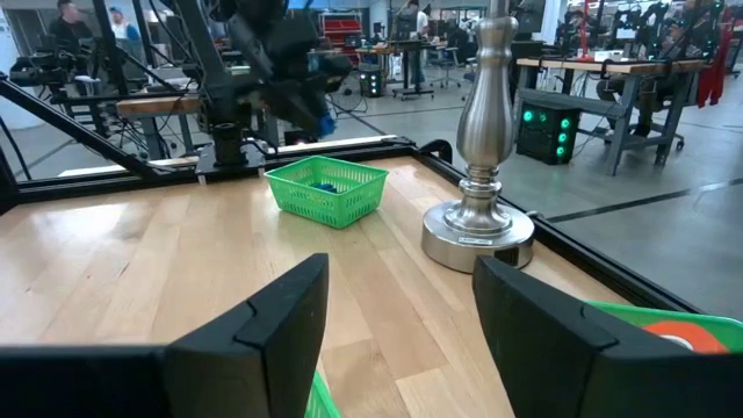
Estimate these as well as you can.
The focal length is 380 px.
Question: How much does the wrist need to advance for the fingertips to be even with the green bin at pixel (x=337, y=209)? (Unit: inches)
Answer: Still 14.0 in.

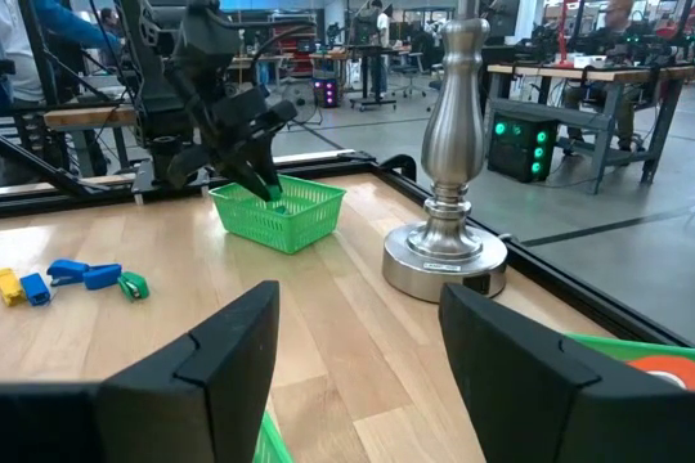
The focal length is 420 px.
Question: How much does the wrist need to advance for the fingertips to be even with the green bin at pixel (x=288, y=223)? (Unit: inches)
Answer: Still 14.0 in.

